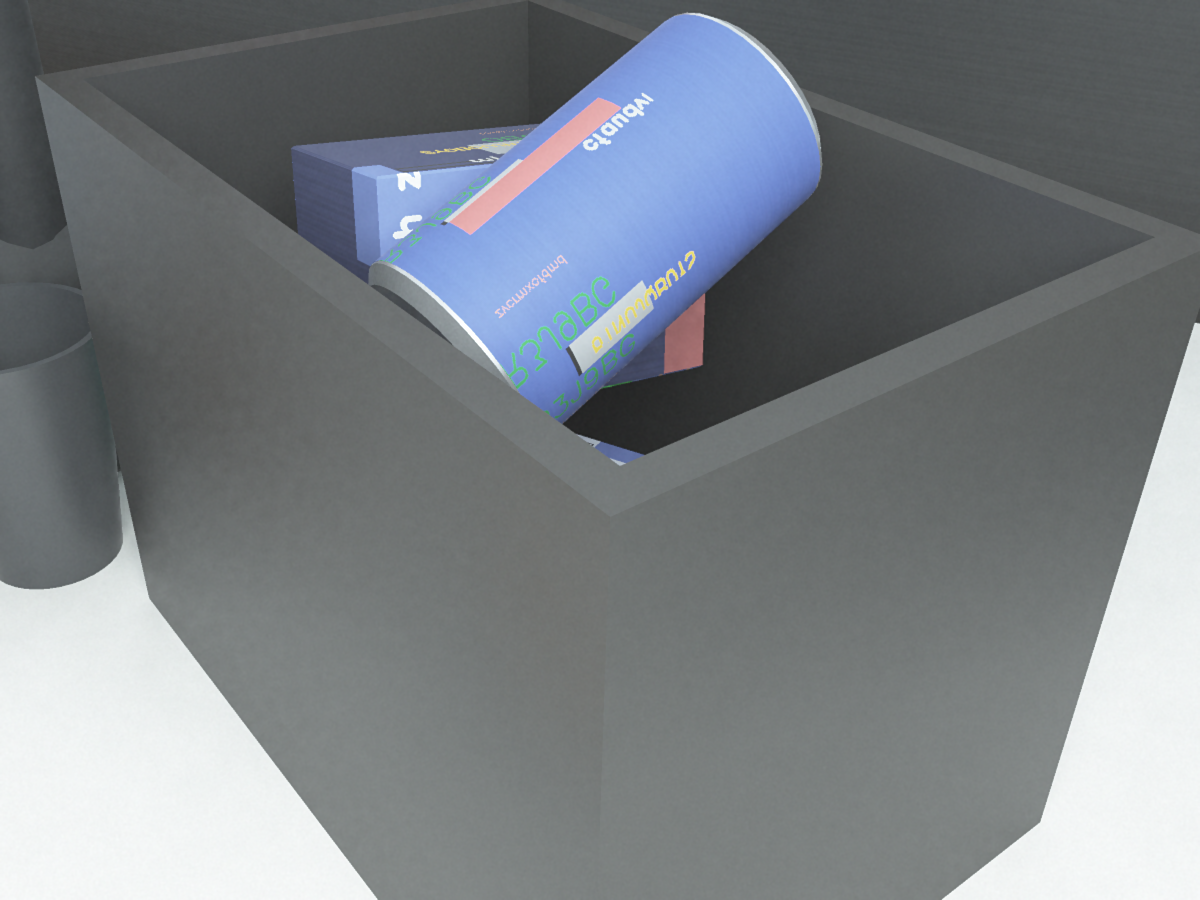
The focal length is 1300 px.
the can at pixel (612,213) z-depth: 33.4 centimetres
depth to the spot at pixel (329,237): 40.0 centimetres
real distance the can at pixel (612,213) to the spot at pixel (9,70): 32.0 centimetres
